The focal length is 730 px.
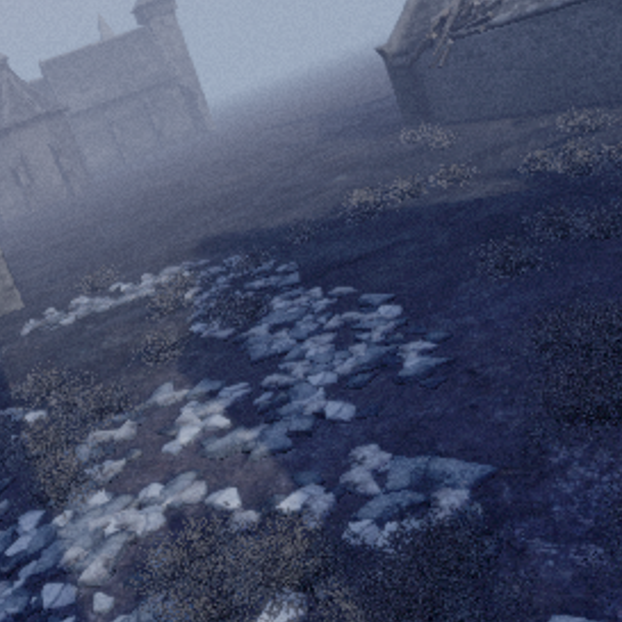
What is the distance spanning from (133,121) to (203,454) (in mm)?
70827

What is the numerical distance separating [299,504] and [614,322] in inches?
149

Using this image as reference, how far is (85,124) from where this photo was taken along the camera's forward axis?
235 ft

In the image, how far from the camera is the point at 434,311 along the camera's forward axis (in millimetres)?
10813

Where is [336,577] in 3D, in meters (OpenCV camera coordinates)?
(0.14, 2.06, 6.09)

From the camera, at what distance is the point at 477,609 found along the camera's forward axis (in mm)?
5311

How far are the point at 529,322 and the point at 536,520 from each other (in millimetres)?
3748

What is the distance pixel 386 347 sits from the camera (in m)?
9.93

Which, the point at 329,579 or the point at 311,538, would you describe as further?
the point at 311,538

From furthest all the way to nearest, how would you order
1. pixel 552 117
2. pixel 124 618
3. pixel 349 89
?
pixel 349 89, pixel 552 117, pixel 124 618

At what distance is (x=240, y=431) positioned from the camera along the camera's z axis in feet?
29.2

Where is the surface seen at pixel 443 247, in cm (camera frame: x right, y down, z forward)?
(222, -118, 1341)

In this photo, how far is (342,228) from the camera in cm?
1682

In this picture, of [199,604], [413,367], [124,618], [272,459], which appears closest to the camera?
[199,604]

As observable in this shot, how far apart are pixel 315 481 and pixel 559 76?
17884mm

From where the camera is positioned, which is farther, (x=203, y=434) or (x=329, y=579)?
(x=203, y=434)

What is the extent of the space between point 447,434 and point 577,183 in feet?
27.7

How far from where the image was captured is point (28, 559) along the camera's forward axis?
7.60 m

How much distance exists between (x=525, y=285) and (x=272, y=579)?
19.8ft

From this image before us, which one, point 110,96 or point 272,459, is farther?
point 110,96

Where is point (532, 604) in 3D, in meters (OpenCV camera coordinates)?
(1.42, 1.94, 5.49)

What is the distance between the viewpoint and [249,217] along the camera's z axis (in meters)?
22.2

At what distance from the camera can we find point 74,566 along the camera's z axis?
285 inches
